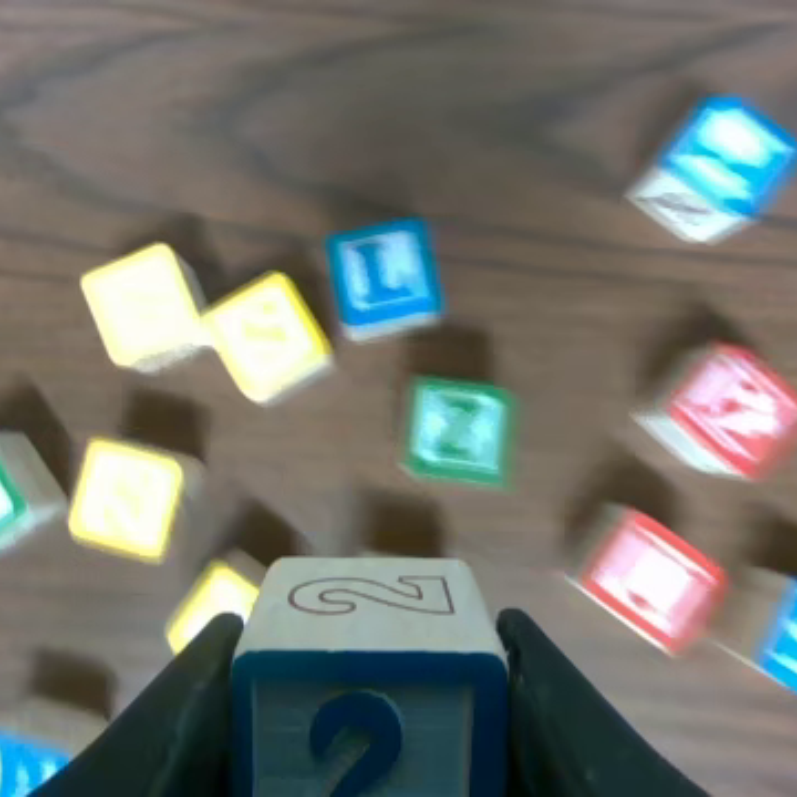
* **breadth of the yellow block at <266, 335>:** 3.0 centimeters
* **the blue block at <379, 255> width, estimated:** 3.2 centimeters
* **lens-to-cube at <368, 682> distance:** 7.6 centimeters
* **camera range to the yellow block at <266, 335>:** 22.5 centimeters
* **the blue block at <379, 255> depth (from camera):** 22.5 centimeters
